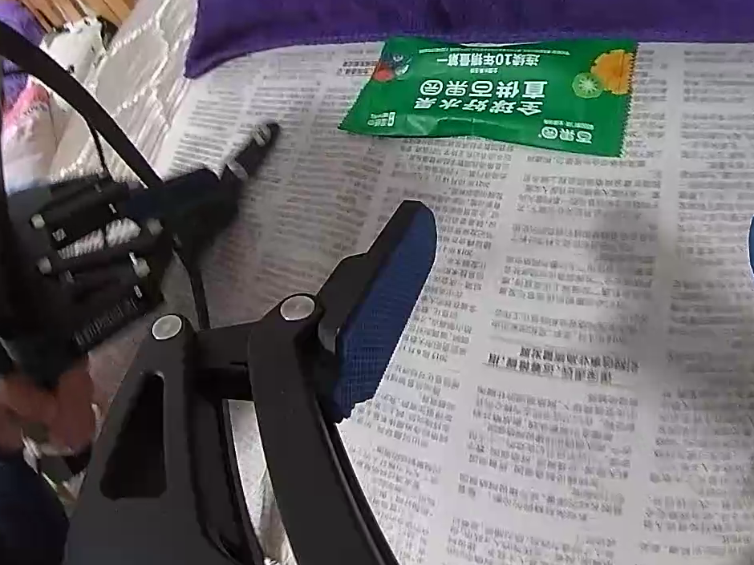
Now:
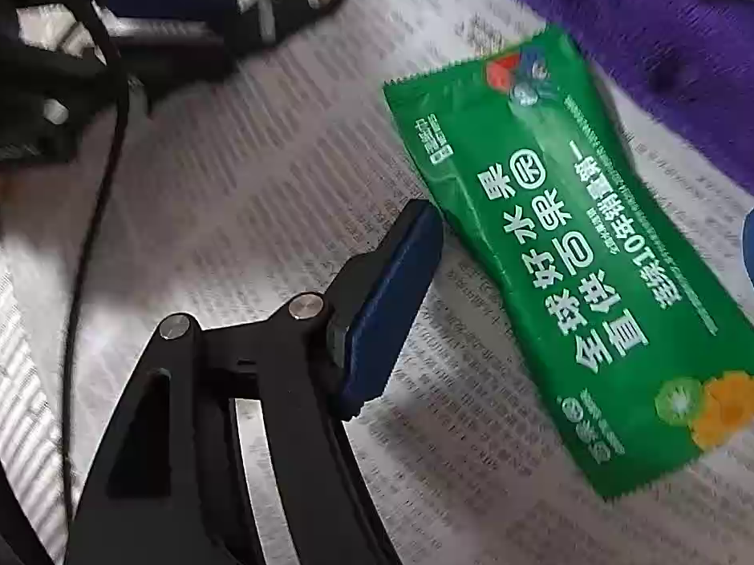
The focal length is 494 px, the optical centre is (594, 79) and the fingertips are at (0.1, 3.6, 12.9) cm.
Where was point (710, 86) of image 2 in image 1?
out of view
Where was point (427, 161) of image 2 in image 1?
[386, 128]
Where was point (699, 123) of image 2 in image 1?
[476, 23]
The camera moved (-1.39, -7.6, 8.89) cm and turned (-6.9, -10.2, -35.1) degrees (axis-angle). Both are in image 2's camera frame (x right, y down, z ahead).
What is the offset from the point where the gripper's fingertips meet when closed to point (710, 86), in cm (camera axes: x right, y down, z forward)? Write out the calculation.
Same point in image 1: out of view, so can't triangulate
Estimated depth ≈ 11.3 cm
Right of the camera = (x − centre x) × depth / focal length = (710 − 594) × 11.3 / 494 = 2.7 cm
Down from the camera = (y − centre y) × depth / focal length = (86 − 79) × 11.3 / 494 = 0.2 cm
From the fingertips = (right, down, depth) − fingertips = (2.7, 0.2, 11.3) − (0.1, 3.6, 12.9) = (2.6, -3.4, -1.6) cm
Between the fingers? no
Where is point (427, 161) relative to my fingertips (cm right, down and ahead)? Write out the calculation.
Same point in image 1: (386, 128)
Lens distortion: too large to triangulate
Estimated depth ≈ 12.4 cm
Right of the camera ≈ -4.4 cm
Down from the camera ≈ 2.2 cm
From the fingertips = (right, down, depth) − fingertips = (-4.4, 2.2, 12.4) − (0.1, 3.6, 12.9) = (-4.5, -1.4, -0.5) cm
Between the fingers? maybe
